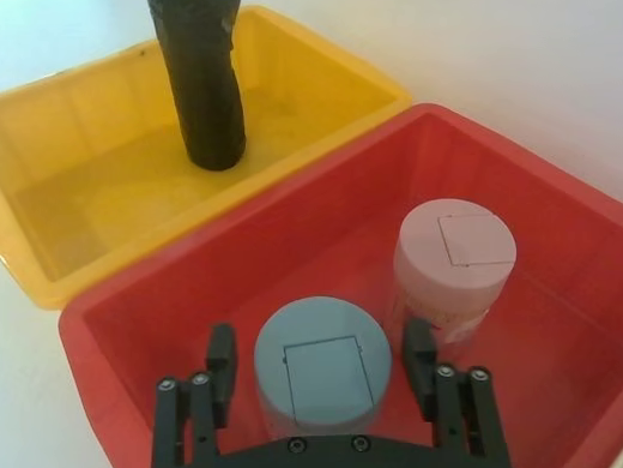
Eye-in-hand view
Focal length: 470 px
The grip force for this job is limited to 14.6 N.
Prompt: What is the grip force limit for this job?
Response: 14.6 N

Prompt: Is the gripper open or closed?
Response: The gripper is open, with its fingers apart.

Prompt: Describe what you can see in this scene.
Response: A red bin and a yellow bin sit side by side on a pale surface. The red bin holds a container with a grey-blue top and another with a pale pink top, while a dark, wrapped cylinder stands in the yellow bin. Black gripper fingers reach in from the bottom edge, on either side of the grey-blue top.

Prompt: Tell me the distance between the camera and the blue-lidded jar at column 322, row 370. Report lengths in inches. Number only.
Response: 6.5

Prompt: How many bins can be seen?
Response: There are two bins.

